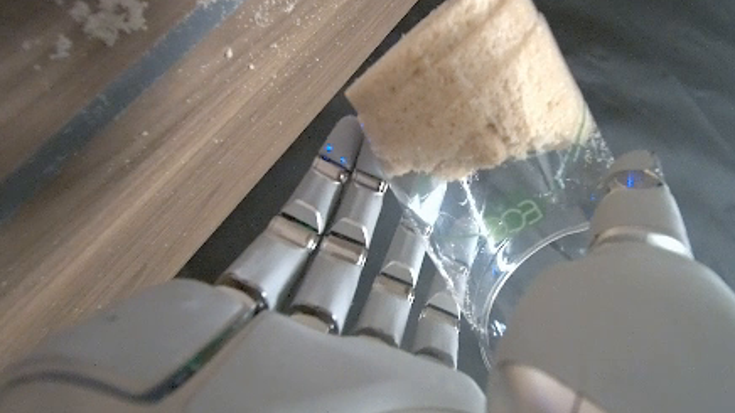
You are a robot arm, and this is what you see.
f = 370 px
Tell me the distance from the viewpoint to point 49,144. 161mm.
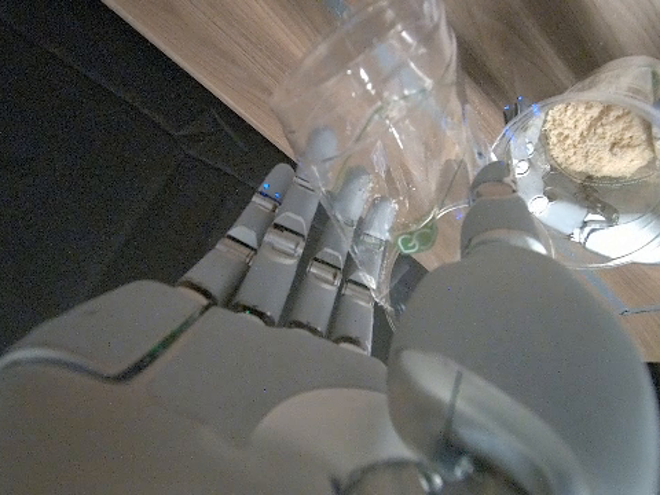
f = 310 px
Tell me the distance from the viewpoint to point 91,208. 434mm.
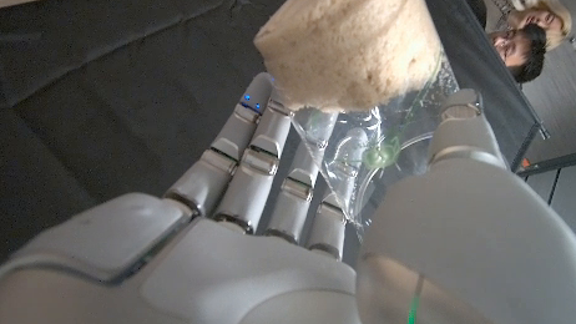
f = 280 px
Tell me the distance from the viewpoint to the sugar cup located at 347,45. 86mm.
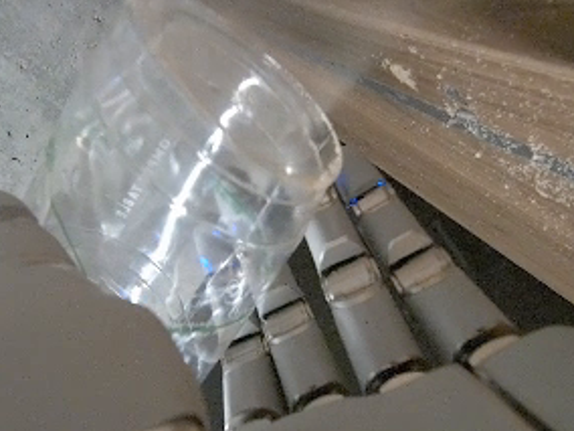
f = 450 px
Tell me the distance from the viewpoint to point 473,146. 348mm.
